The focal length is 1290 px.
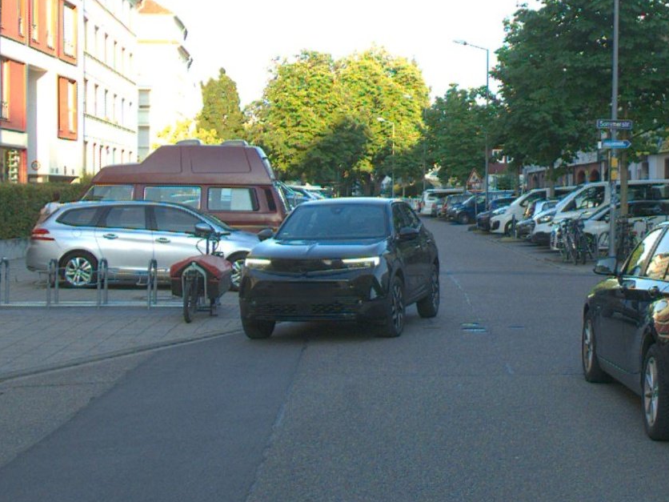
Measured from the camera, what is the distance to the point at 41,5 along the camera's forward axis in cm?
5804

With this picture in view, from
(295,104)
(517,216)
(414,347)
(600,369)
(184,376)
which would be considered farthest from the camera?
(295,104)

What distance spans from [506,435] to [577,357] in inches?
163

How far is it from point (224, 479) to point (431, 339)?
7.20m

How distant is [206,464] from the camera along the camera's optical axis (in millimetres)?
7768

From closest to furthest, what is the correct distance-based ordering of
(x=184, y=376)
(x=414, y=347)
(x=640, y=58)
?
(x=184, y=376) → (x=414, y=347) → (x=640, y=58)

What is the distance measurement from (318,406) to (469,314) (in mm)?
7612

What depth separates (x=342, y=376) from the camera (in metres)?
11.6

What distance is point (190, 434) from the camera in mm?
8923

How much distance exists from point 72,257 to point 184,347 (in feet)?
26.8

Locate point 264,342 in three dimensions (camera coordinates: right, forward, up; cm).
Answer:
(-77, 1447, -96)

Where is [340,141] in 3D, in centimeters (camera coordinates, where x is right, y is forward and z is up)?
(36, 7966, 645)

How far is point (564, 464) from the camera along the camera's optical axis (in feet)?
25.1

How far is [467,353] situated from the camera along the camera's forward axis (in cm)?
1301

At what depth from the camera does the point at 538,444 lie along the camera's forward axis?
825 cm

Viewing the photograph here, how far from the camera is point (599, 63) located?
31466 millimetres

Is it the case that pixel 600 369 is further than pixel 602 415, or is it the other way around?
pixel 600 369

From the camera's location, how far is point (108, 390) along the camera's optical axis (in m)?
11.2

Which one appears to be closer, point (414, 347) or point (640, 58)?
point (414, 347)

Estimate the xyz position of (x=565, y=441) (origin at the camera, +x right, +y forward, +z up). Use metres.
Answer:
(1.50, 8.38, -1.18)

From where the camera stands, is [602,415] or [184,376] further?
[184,376]

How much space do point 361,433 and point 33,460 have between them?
2096 millimetres

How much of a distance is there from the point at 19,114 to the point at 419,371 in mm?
45673
